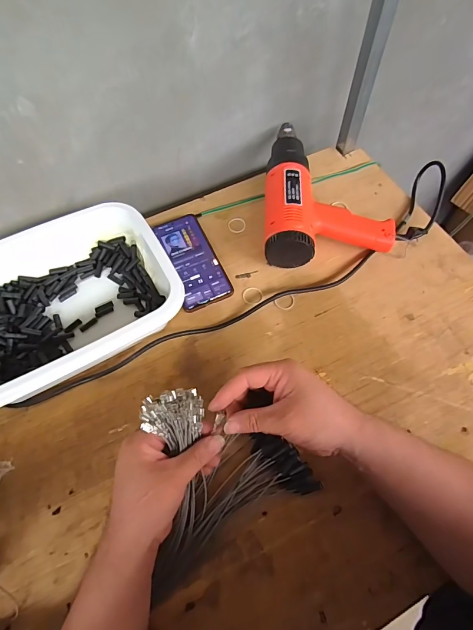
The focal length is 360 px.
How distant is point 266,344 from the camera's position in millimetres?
487

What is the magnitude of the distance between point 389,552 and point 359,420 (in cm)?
15.9

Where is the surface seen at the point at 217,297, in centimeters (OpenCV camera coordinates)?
(-2.8, -2.5, 52.0)

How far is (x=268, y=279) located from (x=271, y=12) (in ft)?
1.247

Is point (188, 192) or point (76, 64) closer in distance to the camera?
point (76, 64)

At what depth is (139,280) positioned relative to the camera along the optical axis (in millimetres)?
520

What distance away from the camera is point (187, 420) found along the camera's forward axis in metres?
0.354

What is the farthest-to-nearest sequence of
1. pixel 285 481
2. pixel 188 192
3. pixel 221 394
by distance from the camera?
pixel 188 192 > pixel 285 481 > pixel 221 394

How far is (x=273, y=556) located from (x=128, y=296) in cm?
36.2

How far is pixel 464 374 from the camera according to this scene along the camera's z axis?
0.460m

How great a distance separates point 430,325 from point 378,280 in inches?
3.72

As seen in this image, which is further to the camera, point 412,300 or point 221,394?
point 412,300

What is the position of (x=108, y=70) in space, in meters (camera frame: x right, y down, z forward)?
(-0.169, -0.322, 0.476)

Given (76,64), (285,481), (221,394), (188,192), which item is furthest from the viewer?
(188,192)

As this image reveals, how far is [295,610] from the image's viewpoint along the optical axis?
1.167 feet

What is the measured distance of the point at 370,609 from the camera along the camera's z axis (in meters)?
0.352

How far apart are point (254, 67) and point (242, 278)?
333 millimetres

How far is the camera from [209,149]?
63.3cm

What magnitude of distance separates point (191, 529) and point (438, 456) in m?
0.258

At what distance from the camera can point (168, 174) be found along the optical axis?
631 mm

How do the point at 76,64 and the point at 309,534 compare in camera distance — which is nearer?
the point at 309,534

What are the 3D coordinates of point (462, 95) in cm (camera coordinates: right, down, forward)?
(55.1, -53.5, 87.2)

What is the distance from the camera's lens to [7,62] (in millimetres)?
421
